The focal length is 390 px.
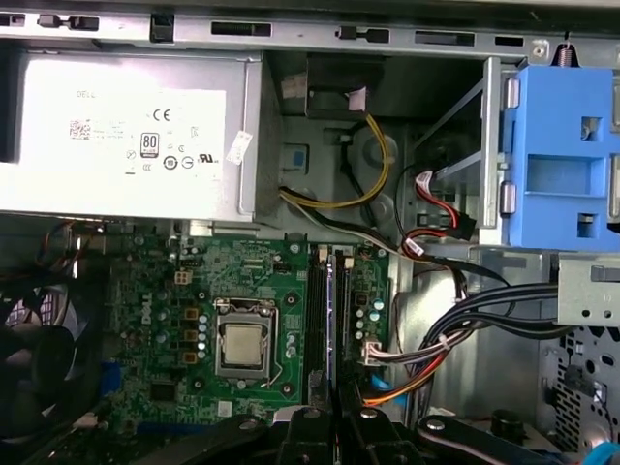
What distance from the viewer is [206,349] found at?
12.60 inches

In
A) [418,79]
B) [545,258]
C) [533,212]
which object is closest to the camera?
[533,212]

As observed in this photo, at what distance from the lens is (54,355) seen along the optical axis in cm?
22.5

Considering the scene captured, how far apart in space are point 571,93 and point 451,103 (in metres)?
0.092

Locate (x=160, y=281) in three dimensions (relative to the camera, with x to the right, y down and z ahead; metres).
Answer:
(-0.125, 0.037, 0.323)

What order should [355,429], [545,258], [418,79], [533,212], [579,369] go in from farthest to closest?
1. [579,369]
2. [545,258]
3. [418,79]
4. [533,212]
5. [355,429]

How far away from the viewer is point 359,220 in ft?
1.080

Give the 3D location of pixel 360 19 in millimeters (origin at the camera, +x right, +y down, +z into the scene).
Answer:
(23, -98, 171)

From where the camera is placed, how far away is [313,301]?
31.6 centimetres

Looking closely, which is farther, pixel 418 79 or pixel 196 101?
pixel 418 79

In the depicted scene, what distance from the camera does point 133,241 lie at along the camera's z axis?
0.324 meters

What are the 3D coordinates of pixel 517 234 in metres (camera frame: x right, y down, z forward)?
(0.093, -0.001, 0.169)

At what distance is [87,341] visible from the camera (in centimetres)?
25.9

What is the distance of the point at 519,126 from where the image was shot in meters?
0.171

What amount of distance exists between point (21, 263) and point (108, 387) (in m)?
0.137

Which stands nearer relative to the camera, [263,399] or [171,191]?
[171,191]

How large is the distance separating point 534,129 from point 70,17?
0.214 meters

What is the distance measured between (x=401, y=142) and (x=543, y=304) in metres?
0.189

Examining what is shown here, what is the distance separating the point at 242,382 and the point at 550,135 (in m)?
0.275

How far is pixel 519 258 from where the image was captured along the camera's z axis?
10.86 inches

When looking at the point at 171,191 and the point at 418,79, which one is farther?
the point at 418,79

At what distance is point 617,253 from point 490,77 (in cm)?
9.8

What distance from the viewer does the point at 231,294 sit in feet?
1.056
